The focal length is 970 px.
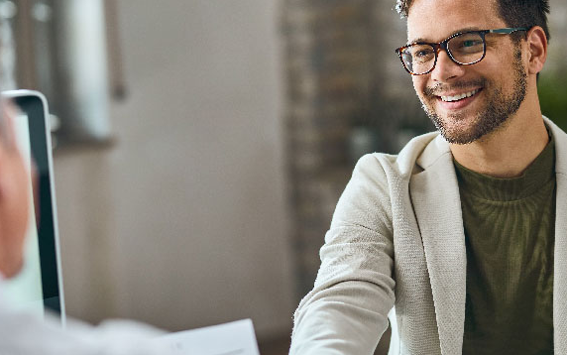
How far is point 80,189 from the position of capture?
3978 mm

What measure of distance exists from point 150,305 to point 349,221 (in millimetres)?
2661

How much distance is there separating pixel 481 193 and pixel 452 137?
0.36 ft

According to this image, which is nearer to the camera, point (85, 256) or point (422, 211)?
point (422, 211)

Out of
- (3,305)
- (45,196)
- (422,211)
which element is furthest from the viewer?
(422,211)

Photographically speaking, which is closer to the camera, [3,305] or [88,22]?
[3,305]

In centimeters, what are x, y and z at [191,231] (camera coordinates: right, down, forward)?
(-40, 23, 423)

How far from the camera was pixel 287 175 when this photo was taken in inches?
174

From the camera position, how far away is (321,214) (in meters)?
4.29

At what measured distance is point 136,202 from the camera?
409cm

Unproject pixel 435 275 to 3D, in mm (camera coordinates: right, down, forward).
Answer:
(244, 156, 1550)

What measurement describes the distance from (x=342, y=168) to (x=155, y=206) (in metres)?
0.86

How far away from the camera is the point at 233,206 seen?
4.32 metres

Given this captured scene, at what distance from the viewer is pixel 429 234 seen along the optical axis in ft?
5.20

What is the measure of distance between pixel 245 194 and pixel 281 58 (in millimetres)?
632

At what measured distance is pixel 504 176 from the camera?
5.42 ft

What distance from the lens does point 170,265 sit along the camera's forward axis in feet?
13.7

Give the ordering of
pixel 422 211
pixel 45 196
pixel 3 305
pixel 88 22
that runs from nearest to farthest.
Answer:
pixel 3 305 → pixel 45 196 → pixel 422 211 → pixel 88 22

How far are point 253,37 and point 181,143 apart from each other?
57 centimetres

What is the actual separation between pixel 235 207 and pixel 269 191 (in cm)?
18

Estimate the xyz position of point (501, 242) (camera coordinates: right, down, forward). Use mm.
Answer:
(360, 107, 1599)

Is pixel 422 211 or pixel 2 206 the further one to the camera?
pixel 422 211

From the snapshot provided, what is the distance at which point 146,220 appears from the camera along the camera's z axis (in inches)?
162
